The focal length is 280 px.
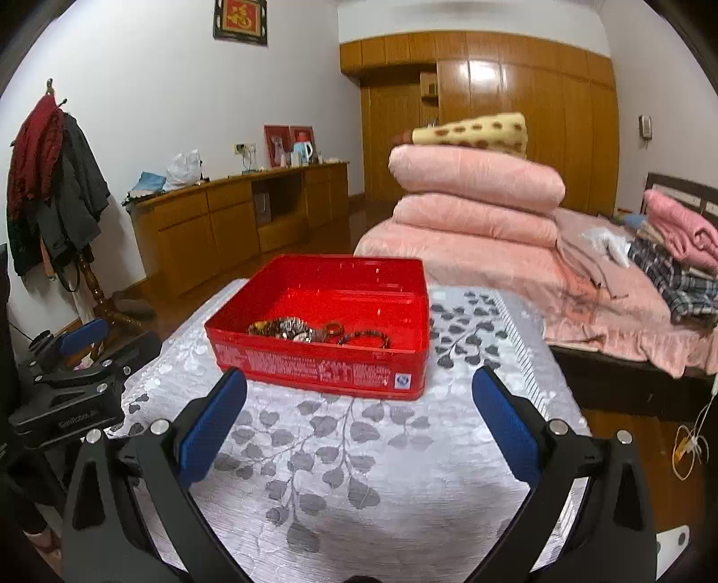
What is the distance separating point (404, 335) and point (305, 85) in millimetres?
3247

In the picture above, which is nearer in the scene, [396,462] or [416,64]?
[396,462]

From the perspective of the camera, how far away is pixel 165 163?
1435mm

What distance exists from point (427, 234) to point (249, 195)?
137.9 cm

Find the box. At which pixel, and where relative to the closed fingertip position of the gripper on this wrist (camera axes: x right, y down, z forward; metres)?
(314, 366), offset (-0.046, 0.034, 0.134)

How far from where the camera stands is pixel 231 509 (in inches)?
6.15

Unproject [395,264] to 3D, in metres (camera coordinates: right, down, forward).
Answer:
(0.056, -0.048, 0.440)

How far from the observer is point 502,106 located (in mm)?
2274

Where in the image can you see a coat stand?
(59, 180)

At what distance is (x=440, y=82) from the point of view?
8.035 ft

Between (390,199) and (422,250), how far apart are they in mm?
3353

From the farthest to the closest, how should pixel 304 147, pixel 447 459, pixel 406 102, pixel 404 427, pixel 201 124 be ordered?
pixel 406 102 → pixel 304 147 → pixel 201 124 → pixel 404 427 → pixel 447 459

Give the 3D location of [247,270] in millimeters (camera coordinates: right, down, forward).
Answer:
(-757, -160, 1755)

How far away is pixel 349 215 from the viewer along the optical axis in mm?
3109

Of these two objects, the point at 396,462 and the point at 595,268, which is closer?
the point at 396,462

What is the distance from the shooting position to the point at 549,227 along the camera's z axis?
78.2 cm

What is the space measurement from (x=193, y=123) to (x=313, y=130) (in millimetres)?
1551

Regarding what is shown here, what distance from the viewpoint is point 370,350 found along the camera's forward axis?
24.2 centimetres

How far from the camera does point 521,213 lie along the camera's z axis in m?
0.817
